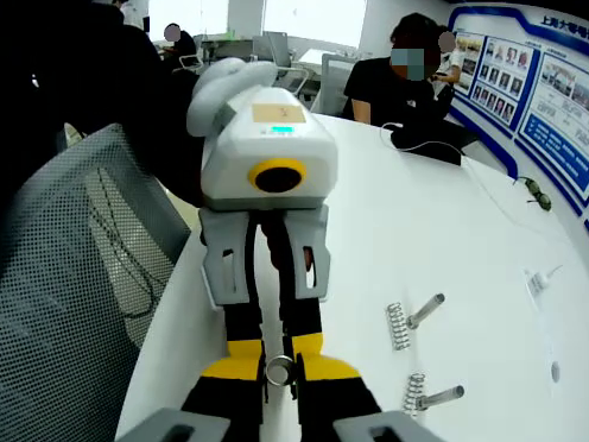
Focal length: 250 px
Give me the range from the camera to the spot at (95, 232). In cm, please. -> 17.8 centimetres
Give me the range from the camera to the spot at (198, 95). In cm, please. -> 10.6 centimetres
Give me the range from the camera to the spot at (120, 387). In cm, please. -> 16.4 centimetres
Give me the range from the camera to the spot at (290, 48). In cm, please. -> 348.9 centimetres
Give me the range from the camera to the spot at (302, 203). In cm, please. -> 15.5 centimetres
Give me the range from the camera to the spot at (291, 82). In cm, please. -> 198.1 centimetres
